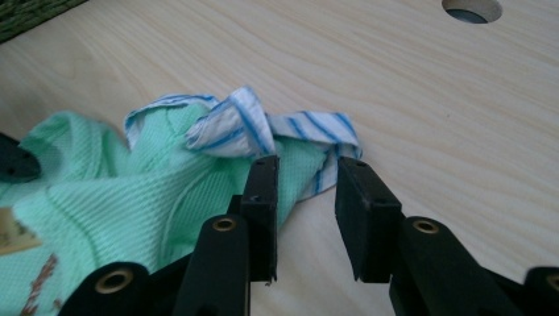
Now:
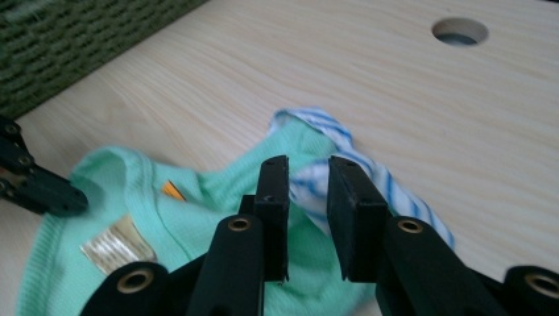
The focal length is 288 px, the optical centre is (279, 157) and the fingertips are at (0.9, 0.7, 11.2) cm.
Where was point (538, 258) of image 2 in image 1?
[535, 254]
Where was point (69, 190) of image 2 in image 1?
[16, 152]
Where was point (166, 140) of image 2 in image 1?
[139, 102]
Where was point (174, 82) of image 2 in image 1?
[152, 37]
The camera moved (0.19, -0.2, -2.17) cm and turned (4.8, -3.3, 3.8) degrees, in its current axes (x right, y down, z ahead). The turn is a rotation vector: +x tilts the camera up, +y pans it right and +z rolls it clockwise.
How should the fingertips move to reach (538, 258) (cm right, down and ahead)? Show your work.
Same point in image 1: (535, 254)
Lens distortion: small
With the camera's turn undone = (535, 254) rotated by (-4.8, 3.3, -3.8) degrees = (583, 269)
Disparity in x = 583 - 538 = 45 px
Pixels from centre = 583 - 279 = 304 px
Depth = (focal length * move right - pixels from centre * move ahead) / disparity = (288 * 0.19 - 304 * (-2.17)) / 45 = (54.72 - (-659.68)) / 45 = 714.4 / 45 = 15.9 cm
Right of the camera ~ 14.5 cm
Down from the camera ~ 5.6 cm
From the fingertips = (right, down, depth) - fingertips = (14.5, 5.6, 15.9) - (0.9, 0.7, 11.2) = (13.6, 4.9, 4.7) cm
Is that point where the fingertips would close? no
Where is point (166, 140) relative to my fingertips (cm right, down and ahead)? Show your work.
Same point in image 1: (139, 102)
Lens distortion: small
With the camera's turn undone = (139, 102) rotated by (-4.8, 3.3, -3.8) degrees = (158, 136)
Disparity in x = 158 - 166 = -8 px, too small to triangulate
Depth ~ 24.6 cm
Right of the camera = (x - centre x) * depth / focal length = (166 - 279) * 24.6 / 288 = -9.7 cm
Down from the camera = (y - centre y) * depth / focal length = (140 - 157) * 24.6 / 288 = -1.5 cm
From the fingertips = (right, down, depth) - fingertips = (-9.7, -1.5, 24.6) - (0.9, 0.7, 11.2) = (-10.6, -2.2, 13.4) cm
Is that point where the fingertips would close? no
